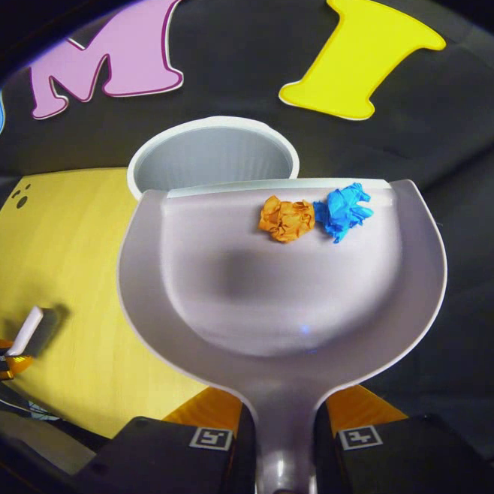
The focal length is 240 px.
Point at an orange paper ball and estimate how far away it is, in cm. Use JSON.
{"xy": [286, 218], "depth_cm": 16.6}
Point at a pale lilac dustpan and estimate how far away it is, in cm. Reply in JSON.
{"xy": [281, 290], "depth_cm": 16.5}
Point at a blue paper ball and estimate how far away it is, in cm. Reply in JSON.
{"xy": [342, 210], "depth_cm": 16.6}
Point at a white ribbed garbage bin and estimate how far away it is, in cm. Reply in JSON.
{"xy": [213, 155], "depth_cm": 35.4}
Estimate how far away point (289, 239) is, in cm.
17.0
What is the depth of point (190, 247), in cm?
17.5
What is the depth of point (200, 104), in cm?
29.6
